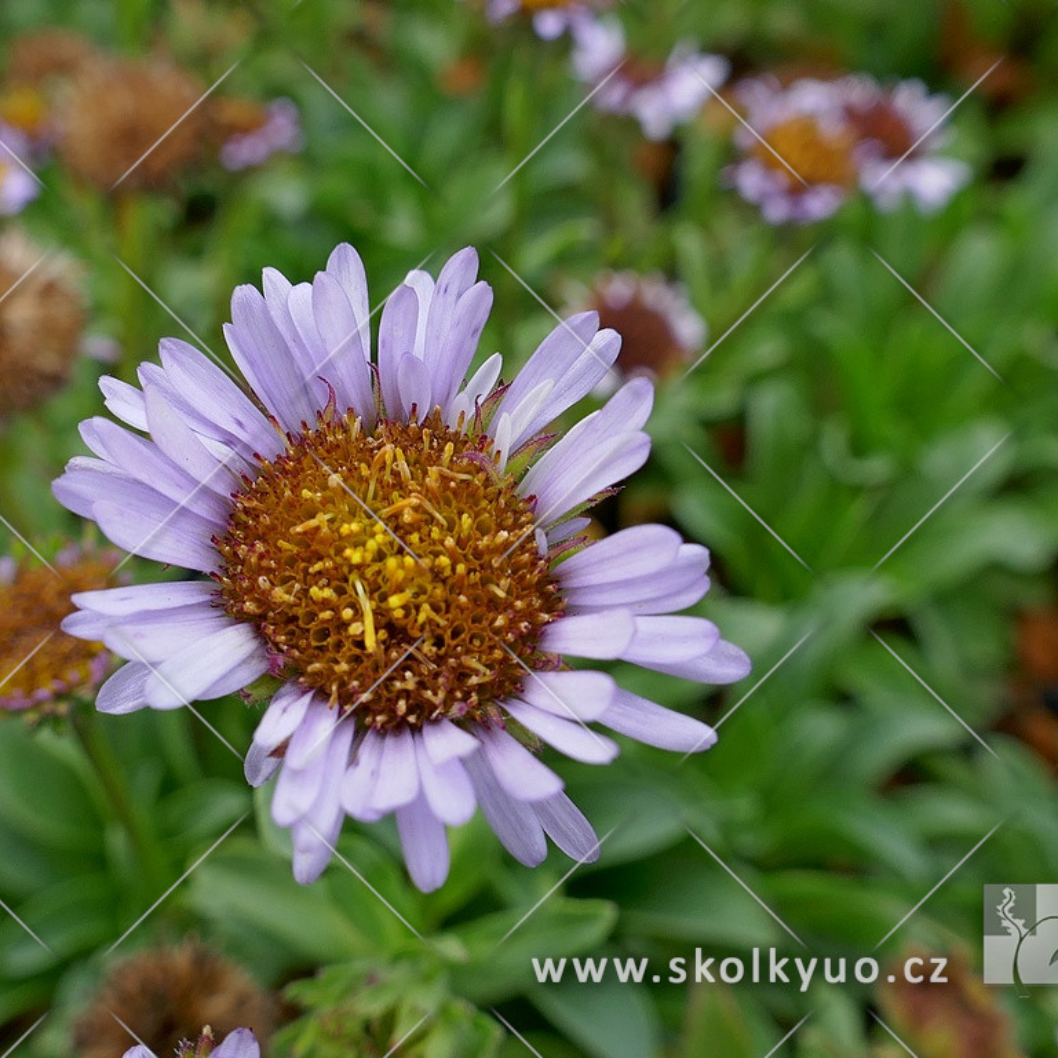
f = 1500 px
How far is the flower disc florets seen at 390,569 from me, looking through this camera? 3.6 inches.
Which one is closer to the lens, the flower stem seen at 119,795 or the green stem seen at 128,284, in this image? The flower stem.
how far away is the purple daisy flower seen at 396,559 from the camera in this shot 3.6 inches.
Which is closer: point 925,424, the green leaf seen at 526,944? The green leaf seen at 526,944.
